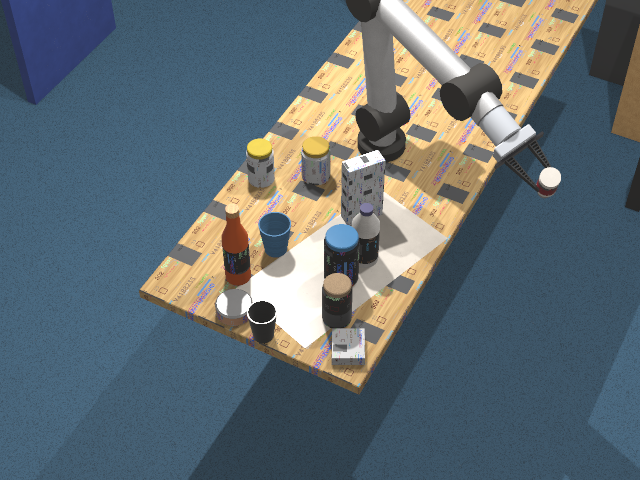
- what depth is the jar at (260, 163) at
1: 1.53 m
2: 8.76 m
3: 2.73 m
4: 4.89 m
- 3
- Give the 3D distance separating the cup at (275, 233) and the jar at (260, 163).
1: 0.19 m
2: 0.10 m
- 1
- Looking at this photo, what's the depth of the box at (362, 184)?
1: 3.79 m
2: 2.63 m
- 2
